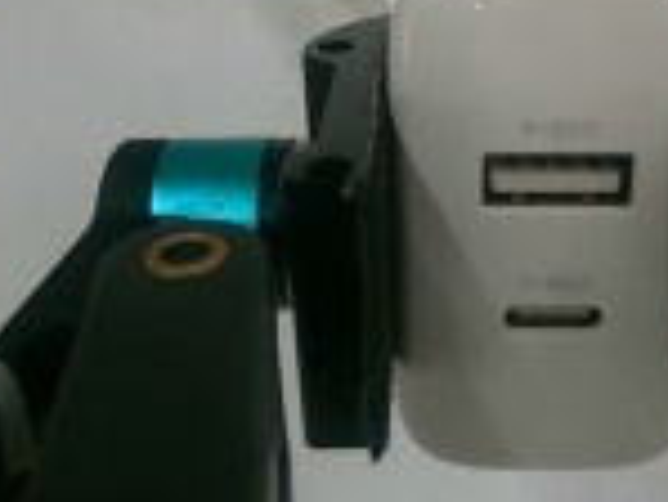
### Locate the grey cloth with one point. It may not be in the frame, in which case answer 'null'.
null

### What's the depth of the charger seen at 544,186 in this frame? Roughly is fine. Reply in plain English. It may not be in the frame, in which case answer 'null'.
Along the camera's viewing axis, the charger seen at 544,186 is 10 cm out.

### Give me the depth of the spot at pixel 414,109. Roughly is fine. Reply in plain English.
The spot at pixel 414,109 sits 10 cm from the camera.

